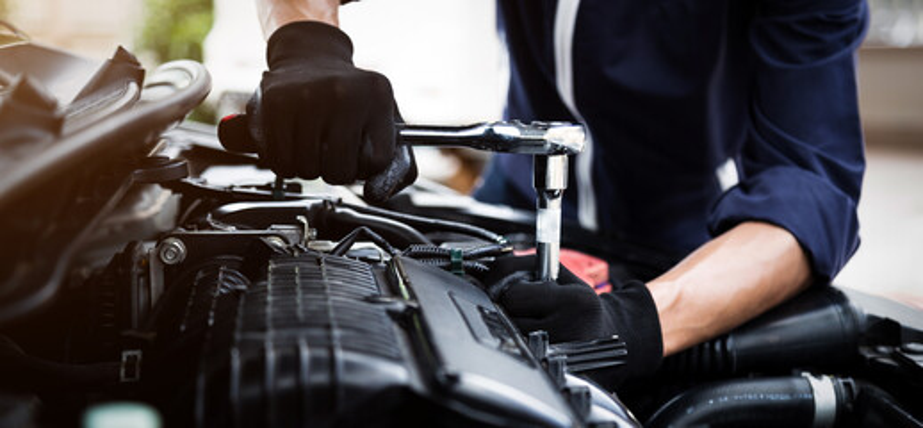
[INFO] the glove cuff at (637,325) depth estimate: 108.1 cm.
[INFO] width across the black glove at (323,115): 10.5 cm.
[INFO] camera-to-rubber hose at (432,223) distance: 119.4 cm.
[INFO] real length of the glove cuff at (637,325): 8.2 cm.
